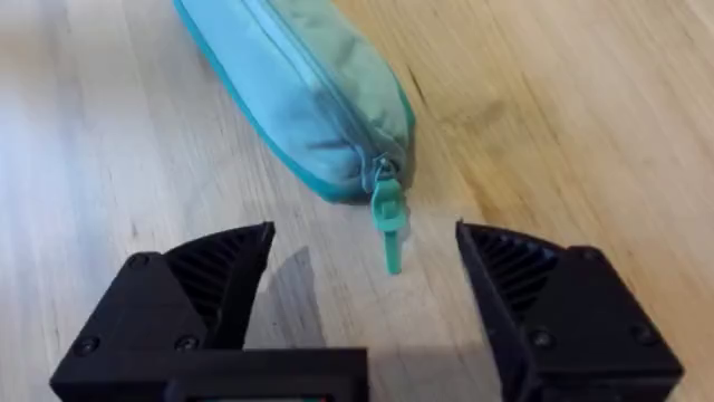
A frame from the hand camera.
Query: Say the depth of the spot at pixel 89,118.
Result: Roughly 297 mm.
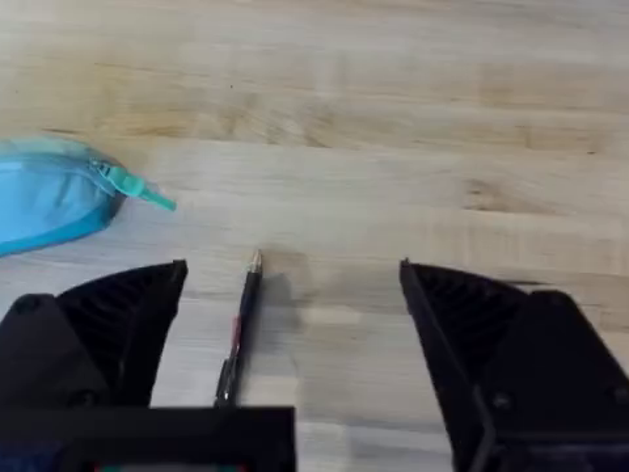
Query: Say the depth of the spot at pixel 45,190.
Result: Roughly 330 mm.
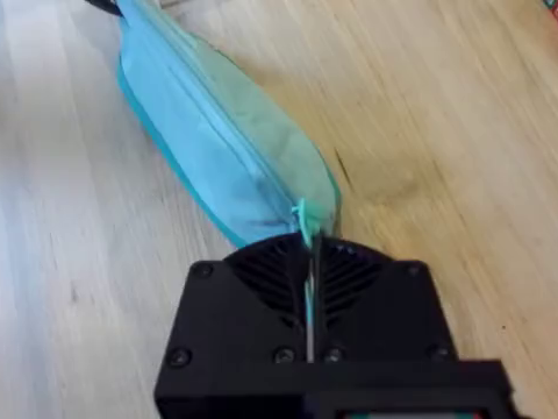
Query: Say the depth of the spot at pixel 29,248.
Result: Roughly 320 mm.
